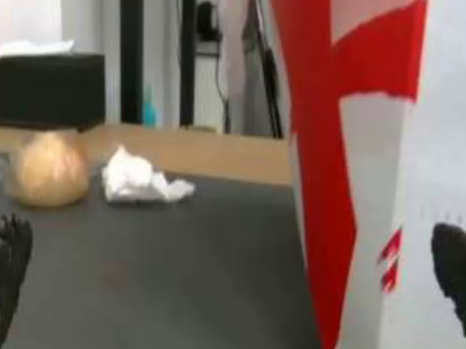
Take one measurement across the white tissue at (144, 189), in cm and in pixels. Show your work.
Physical span ≈ 7.9 cm
Edges: (104, 167), (167, 202)
Span in the image = √((167 - 104)² + (202 - 167)²) = 72 px
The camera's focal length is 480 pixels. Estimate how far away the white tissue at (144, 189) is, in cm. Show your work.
Depth = focal length × physical span / span in the image = 480 × 7.9 / 72 = 52.7 cm
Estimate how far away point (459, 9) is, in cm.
19.1
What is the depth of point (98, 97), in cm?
88.1
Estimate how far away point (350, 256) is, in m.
0.233
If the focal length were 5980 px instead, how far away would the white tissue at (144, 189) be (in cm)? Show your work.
Depth = focal length × physical span / span in the image = 5980 × 7.9 / 72 = 656.1 cm
